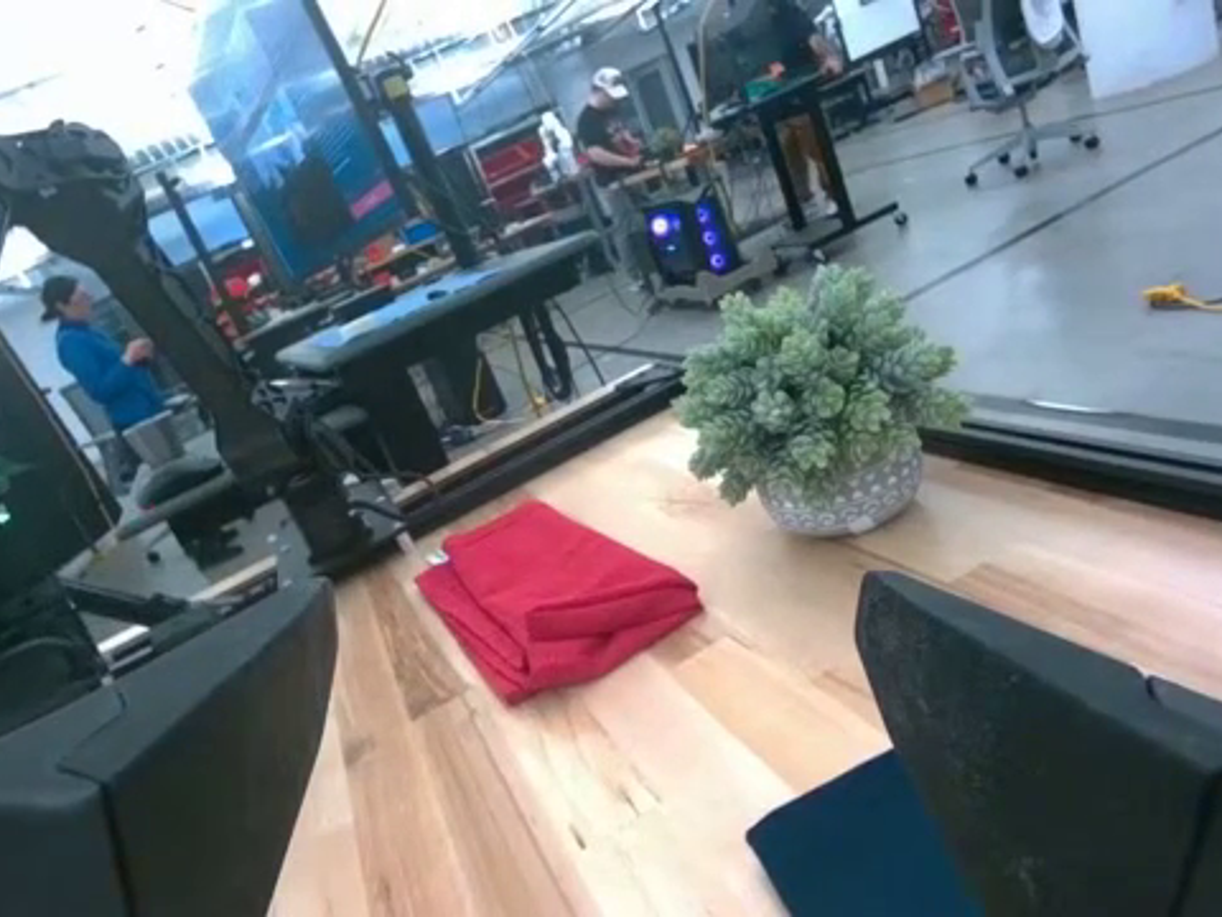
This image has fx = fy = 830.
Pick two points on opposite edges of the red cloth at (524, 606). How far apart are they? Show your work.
Actual span ≈ 12.4 cm
Edges: (462, 646), (621, 546)
Apparent span = √((621 - 462)² + (646 - 546)²) = 188 px
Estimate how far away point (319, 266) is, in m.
1.355
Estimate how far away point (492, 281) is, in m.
1.221
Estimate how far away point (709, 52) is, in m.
4.205
